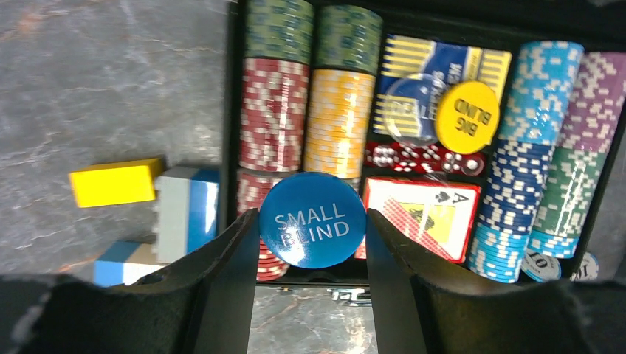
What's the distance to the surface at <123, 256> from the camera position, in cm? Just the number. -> 22.9
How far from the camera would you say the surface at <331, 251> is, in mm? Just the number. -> 126
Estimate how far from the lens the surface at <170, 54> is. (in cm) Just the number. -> 22.1
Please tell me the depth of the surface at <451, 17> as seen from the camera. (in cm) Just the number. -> 19.8
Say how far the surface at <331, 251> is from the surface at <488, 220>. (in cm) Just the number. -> 17.4
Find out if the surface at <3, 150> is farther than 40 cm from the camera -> No
